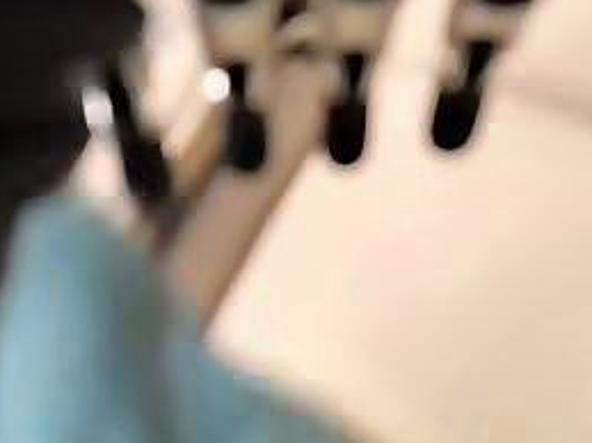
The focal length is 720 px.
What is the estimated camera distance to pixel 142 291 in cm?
12.2

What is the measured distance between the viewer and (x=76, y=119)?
61 millimetres

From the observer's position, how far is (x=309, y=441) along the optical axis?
0.118 m

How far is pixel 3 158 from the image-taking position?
5.8 cm

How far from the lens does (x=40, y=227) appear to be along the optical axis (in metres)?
0.116
